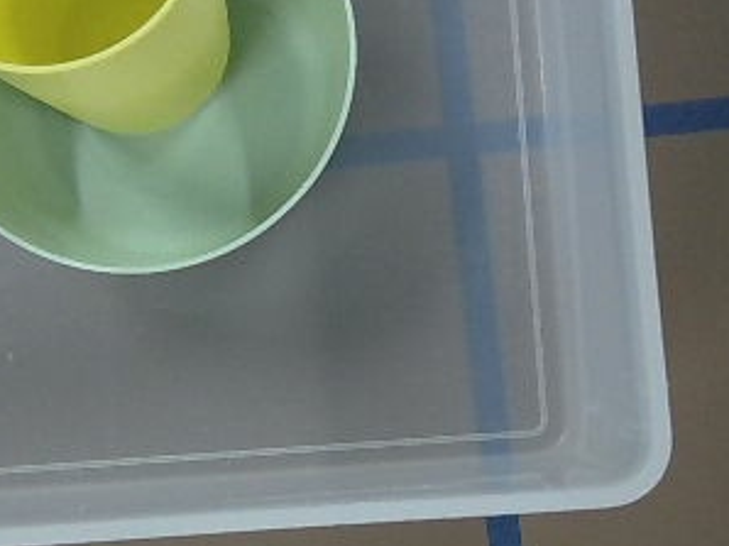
(1) depth from camera for the point at (468,116)
I need it in mm.
Solution: ~355 mm
(2) depth from camera for the point at (143,534)
I need it in mm.
Solution: ~242 mm
(3) depth from camera for the mint-green bowl at pixel (189,182)
I need it in mm.
Solution: ~355 mm
(4) depth from camera for the point at (580,238)
I need it in mm.
Solution: ~306 mm
(5) depth from camera for the point at (50,344)
I need it in mm.
Solution: ~352 mm
(6) depth from camera for the point at (629,275)
I need it in mm.
Solution: ~253 mm
